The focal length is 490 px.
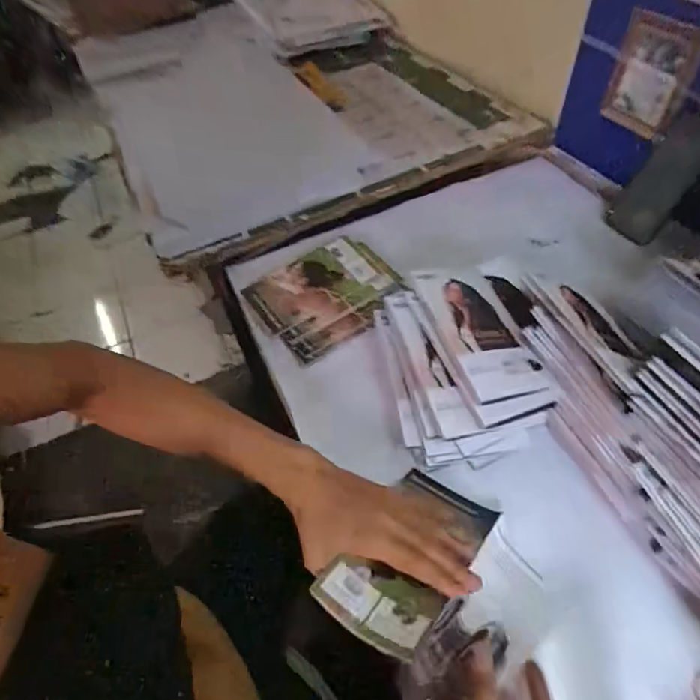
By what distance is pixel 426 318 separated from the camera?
537mm

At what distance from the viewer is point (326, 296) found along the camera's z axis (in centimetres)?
67.3

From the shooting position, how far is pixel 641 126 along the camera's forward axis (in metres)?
0.783

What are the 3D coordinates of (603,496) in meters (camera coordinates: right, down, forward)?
(0.252, 0.145, 0.485)

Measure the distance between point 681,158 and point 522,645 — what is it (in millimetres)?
673

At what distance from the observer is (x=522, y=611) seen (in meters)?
0.448

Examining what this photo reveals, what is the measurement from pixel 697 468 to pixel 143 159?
4.724 feet

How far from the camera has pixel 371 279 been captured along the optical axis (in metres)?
0.676

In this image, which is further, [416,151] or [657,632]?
[416,151]

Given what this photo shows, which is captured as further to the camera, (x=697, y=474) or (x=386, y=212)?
(x=386, y=212)

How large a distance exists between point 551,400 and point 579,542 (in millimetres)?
140

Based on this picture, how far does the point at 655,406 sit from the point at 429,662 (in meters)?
0.287

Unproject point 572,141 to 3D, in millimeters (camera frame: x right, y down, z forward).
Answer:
(409, -383, 896)

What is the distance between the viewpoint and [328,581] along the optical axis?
41.0cm

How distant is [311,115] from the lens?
3.100 ft

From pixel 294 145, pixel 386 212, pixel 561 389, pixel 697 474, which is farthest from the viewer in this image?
pixel 294 145

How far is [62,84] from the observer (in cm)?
223.8

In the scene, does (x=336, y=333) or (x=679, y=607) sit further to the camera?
(x=336, y=333)

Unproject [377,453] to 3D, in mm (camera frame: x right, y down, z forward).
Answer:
(34, 130, 615)

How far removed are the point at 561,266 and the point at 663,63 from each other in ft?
0.981

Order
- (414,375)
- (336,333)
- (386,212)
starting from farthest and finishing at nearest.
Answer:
(386,212) > (336,333) > (414,375)

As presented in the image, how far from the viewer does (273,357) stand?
2.054ft

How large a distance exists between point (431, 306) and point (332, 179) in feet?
2.047
